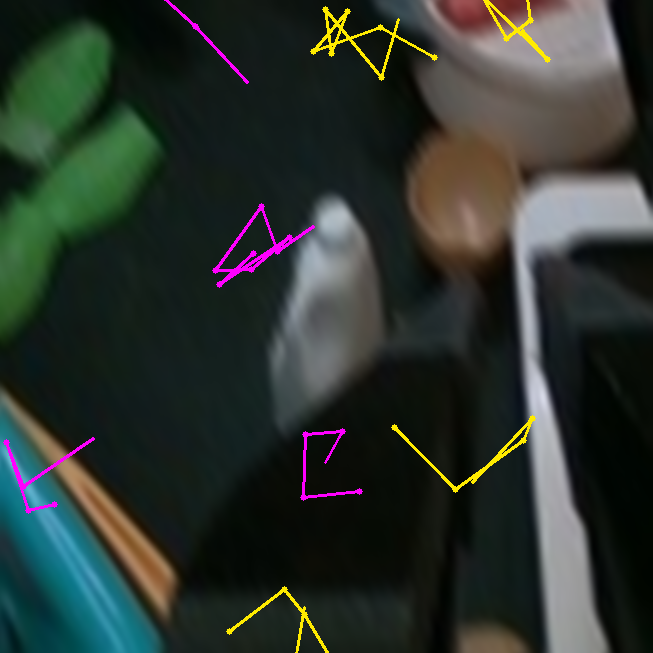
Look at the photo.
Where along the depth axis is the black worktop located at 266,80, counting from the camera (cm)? About 37.6 cm
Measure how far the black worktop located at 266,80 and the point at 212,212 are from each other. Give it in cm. About 5.1 cm
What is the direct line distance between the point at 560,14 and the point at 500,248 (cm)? About 8.6 cm
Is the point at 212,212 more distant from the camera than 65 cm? No
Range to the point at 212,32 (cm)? About 38.8 cm
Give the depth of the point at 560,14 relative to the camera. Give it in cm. About 35.7 cm
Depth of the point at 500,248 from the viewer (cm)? About 32.3 cm
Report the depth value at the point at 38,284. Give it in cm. About 34.3 cm
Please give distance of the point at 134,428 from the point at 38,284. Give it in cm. About 5.6 cm
